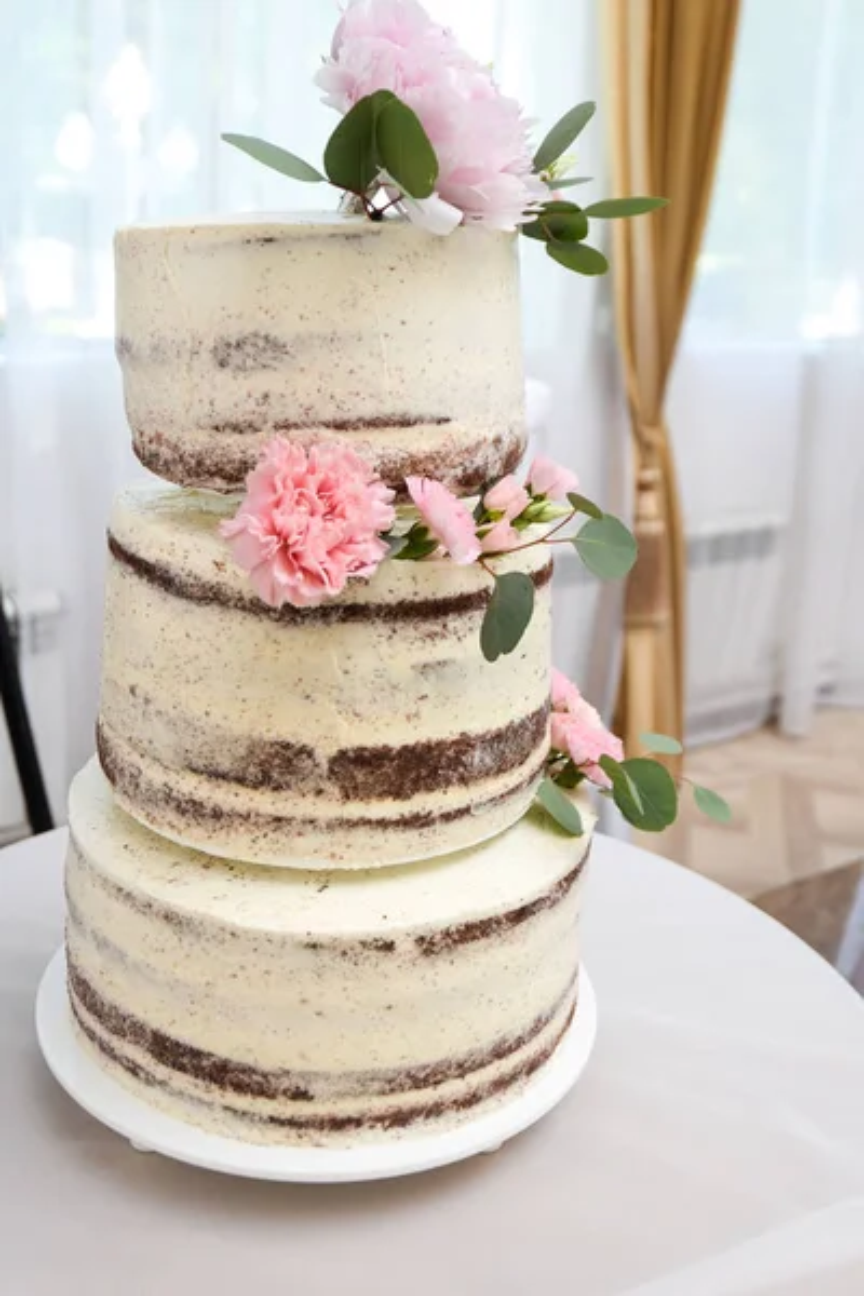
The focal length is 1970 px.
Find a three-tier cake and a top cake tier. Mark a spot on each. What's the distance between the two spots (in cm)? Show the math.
Three-tier cake: pixel (320, 729), depth ≈ 86.2 cm
Top cake tier: pixel (322, 344), depth ≈ 83.9 cm
Difference across the image ≈ 16.4 cm
Depth difference = 86.2 - 83.9 = 2.3 cm
Distance = √(difference across the image² + depth difference²) = √(16.4² + 2.3²) = 16.6 cm
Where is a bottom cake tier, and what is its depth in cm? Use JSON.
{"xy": [318, 979], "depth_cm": 87.7}
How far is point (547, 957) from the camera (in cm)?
93.9
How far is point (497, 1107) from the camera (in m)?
0.93
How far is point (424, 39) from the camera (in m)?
0.80
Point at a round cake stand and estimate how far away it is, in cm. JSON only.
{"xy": [297, 1158], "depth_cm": 88.8}
